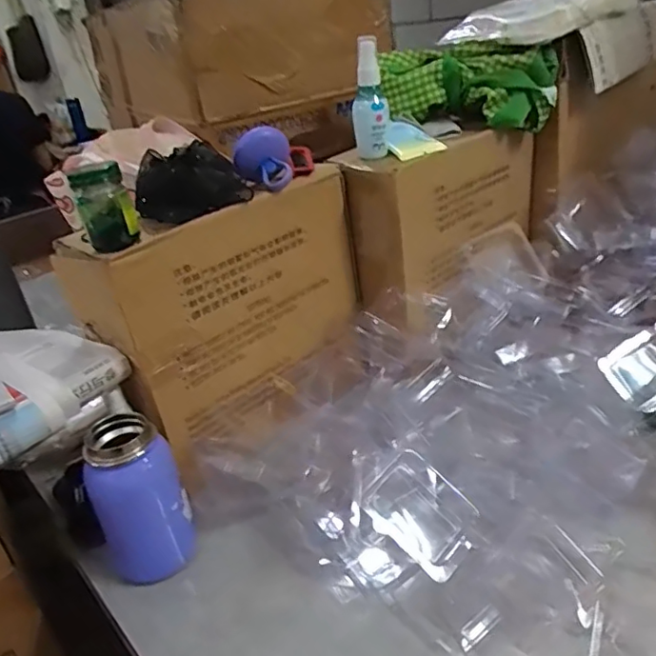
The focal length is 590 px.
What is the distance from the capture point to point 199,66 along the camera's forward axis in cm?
73.3

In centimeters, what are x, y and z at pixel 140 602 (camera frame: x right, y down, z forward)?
(-16.5, 24.1, 51.7)

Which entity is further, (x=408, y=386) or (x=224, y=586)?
(x=408, y=386)

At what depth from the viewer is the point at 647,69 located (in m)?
0.82

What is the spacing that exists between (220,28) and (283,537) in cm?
59.6

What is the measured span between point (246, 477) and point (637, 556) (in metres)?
0.35

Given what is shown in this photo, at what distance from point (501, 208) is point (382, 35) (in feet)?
1.05

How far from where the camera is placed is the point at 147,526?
524 millimetres

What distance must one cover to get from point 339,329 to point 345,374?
54 millimetres

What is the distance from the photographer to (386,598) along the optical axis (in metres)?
0.47

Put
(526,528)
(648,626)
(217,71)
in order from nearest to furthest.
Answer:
(648,626) → (526,528) → (217,71)

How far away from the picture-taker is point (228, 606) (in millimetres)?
499

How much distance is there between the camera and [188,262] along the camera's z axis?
0.54 metres

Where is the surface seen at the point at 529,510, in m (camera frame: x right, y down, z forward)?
(0.169, 0.153, 0.492)

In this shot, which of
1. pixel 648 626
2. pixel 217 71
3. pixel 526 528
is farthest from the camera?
pixel 217 71

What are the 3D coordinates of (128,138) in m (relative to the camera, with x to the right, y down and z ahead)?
(-0.264, -0.251, 0.782)

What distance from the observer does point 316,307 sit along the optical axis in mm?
667

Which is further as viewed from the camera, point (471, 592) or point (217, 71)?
point (217, 71)

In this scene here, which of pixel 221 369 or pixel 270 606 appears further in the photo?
pixel 221 369

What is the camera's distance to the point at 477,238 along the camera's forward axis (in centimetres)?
74.8

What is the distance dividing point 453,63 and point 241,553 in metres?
0.60

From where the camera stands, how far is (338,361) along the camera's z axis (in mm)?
690

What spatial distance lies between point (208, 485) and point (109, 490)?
0.370 ft
